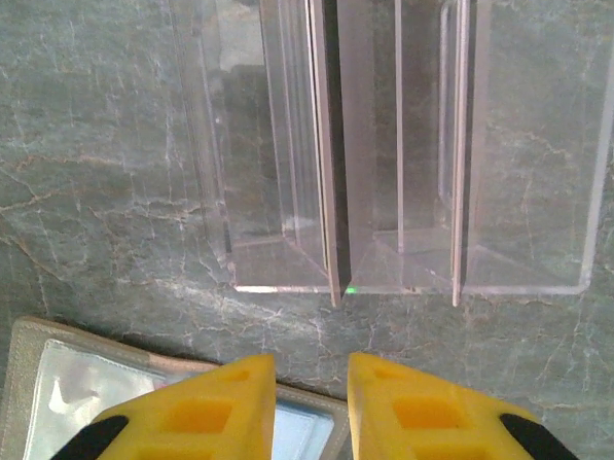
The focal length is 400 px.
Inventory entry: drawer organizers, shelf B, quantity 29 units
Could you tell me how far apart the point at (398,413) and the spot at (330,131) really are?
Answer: 60 millimetres
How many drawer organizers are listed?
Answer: The inventory lists 29 units of drawer organizers.
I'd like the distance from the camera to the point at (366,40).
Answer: 145 millimetres
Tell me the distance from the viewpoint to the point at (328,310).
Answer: 181 millimetres
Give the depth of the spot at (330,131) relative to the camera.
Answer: 93 millimetres
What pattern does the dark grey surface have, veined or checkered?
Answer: Veined
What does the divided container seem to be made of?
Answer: Clear plastic
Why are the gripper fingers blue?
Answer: They're not blue; they're yellow.
